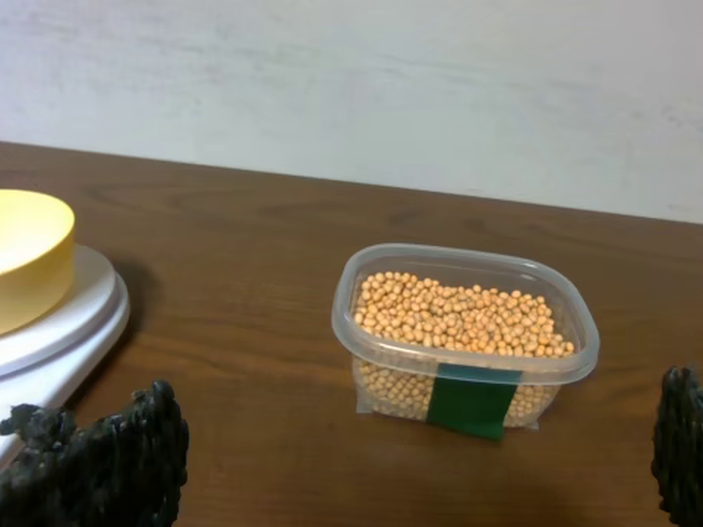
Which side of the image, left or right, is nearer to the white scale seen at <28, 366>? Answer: left
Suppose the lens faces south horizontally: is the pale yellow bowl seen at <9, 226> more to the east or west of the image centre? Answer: east
